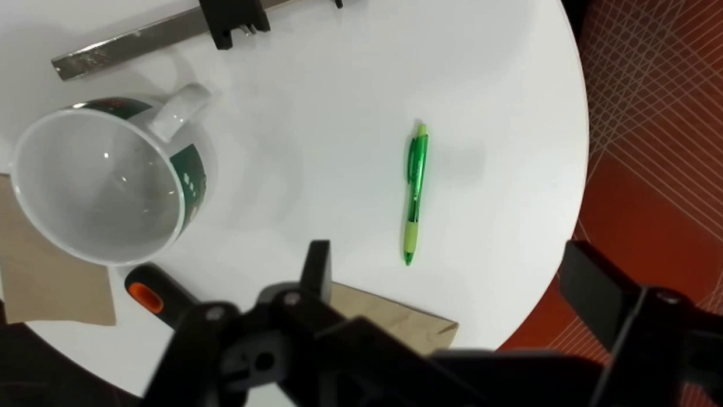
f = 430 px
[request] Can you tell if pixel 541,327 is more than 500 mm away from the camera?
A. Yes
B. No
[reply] A
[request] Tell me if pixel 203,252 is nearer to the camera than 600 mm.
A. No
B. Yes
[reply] B
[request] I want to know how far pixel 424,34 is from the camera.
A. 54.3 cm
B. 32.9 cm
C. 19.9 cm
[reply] B
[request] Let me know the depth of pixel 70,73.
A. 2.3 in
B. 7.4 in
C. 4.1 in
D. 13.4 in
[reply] D
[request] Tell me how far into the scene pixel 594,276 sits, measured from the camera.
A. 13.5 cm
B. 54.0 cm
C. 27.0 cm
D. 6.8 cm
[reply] A
